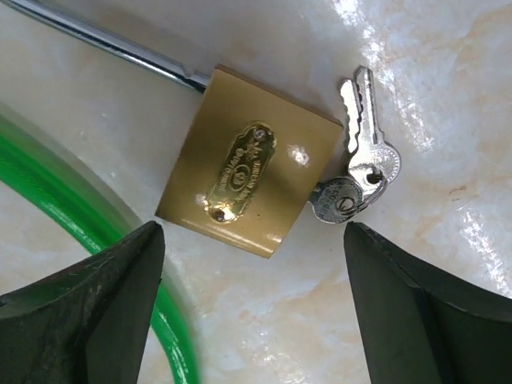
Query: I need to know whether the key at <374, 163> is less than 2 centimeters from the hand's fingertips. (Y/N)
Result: N
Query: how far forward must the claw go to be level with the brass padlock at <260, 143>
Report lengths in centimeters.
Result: 1.1 centimeters
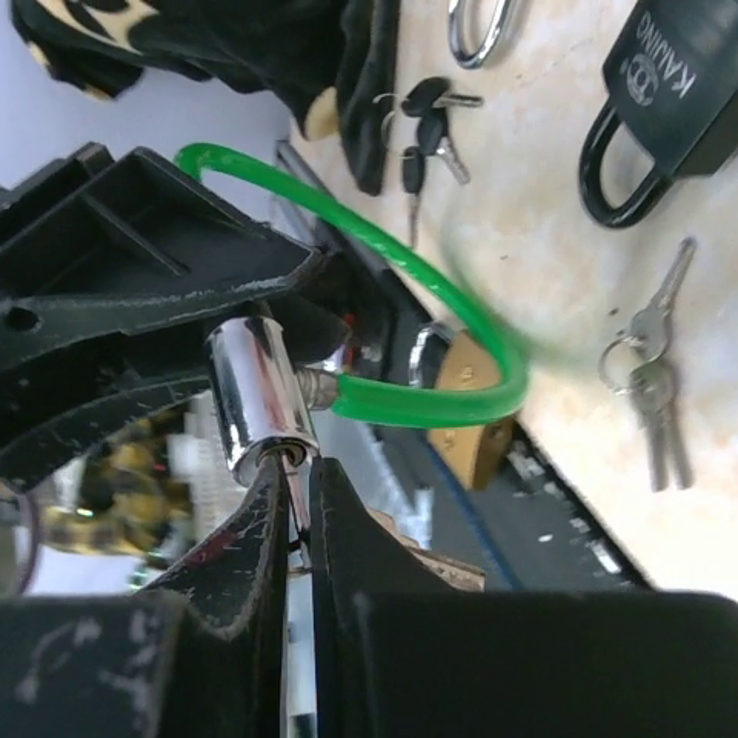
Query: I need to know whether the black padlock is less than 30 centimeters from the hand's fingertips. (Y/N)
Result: Y
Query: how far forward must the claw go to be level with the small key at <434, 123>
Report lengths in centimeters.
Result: 26.6 centimeters
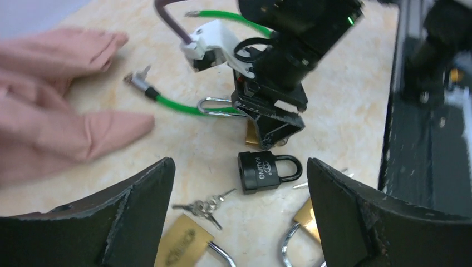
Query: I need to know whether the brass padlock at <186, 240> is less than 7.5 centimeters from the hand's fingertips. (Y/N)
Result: N
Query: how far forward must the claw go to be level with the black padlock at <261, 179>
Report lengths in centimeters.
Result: 7.4 centimeters
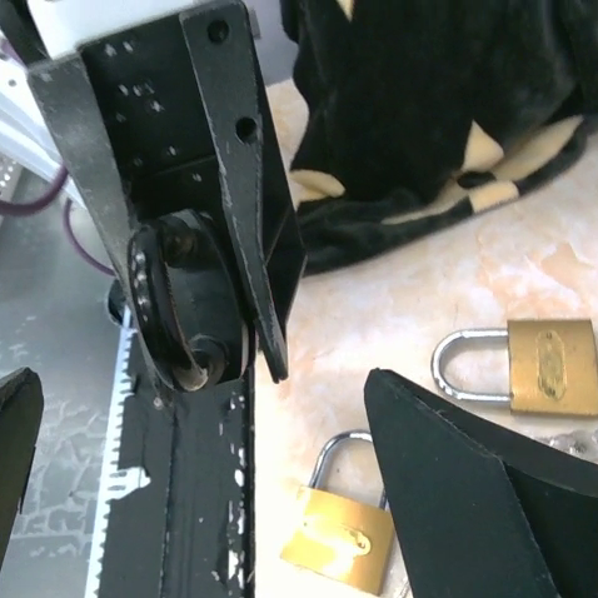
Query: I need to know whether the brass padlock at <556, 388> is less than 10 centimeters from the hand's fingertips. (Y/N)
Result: N
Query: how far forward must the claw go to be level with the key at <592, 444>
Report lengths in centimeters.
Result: 6.5 centimeters
